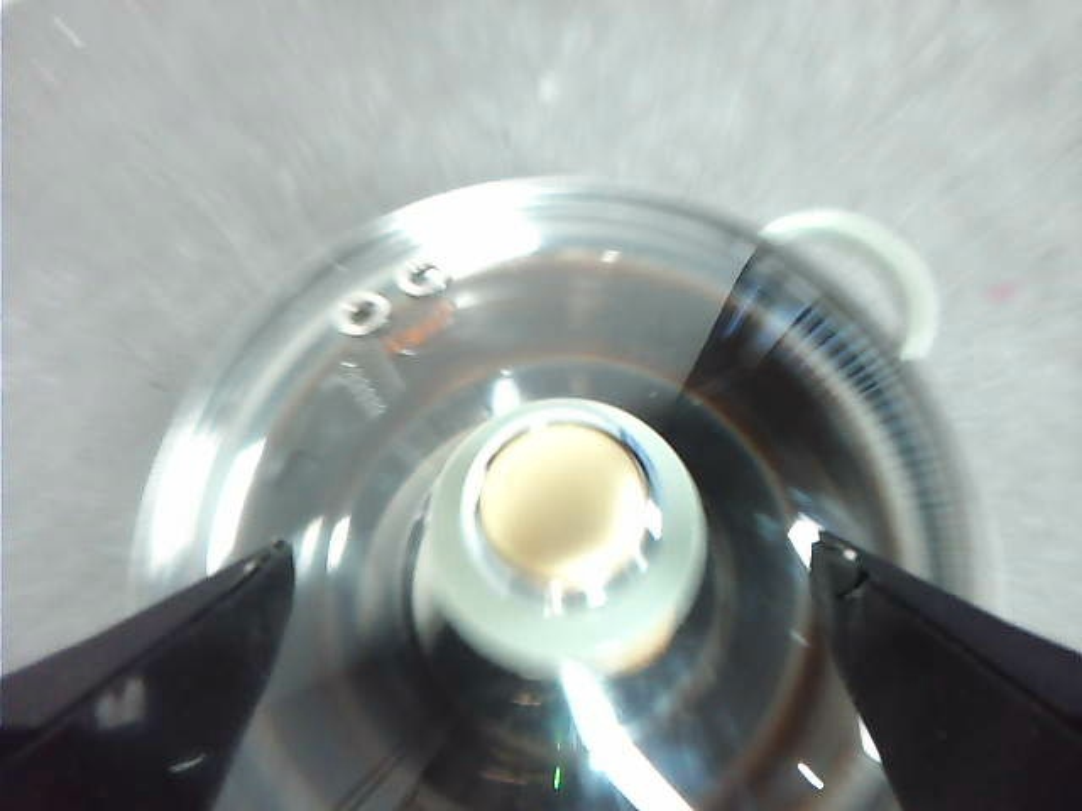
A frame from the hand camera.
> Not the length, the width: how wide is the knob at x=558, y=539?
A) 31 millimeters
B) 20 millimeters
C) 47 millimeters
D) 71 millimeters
D
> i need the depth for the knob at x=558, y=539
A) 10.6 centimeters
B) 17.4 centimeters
B
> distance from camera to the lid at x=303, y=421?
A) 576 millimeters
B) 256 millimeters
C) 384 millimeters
B
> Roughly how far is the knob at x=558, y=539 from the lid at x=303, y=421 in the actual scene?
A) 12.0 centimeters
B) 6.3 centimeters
A
